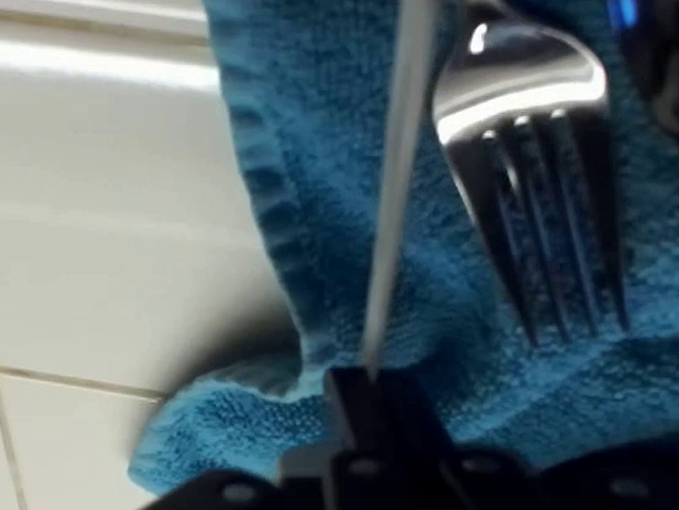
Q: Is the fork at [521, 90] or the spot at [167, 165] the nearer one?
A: the fork at [521, 90]
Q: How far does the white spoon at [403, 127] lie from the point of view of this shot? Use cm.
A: ~16.6cm
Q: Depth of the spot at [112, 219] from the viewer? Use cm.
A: ~20.2cm
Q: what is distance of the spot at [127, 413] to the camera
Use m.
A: ~0.253m
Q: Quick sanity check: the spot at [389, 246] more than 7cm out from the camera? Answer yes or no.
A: yes
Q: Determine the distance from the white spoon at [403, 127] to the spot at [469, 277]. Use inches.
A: ~1.6in
